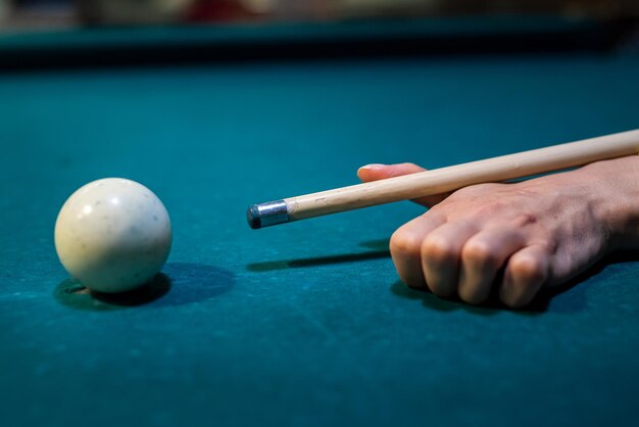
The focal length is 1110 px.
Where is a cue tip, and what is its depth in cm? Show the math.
Position in the image: (266, 214)
Opposite edges: (246, 219), (287, 210)
Size in the image = √((287 - 246)² + (219 - 210)²) = 42 px
Actual size ≈ 2.2 cm
Distance from the camera = focal length · actual size / size in the image = 1110 · 2.2 / 42 = 58.1 cm
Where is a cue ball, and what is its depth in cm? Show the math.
Position in the image: (112, 235)
Opposite edges: (55, 244), (169, 226)
Size in the image = √((169 - 55)² + (244 - 226)²) = 115 px
Actual size ≈ 5.6 cm
Distance from the camera = focal length · actual size / size in the image = 1110 · 5.6 / 115 = 54.1 cm
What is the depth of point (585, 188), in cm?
58.4
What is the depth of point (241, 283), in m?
0.576
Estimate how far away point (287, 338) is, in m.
0.507
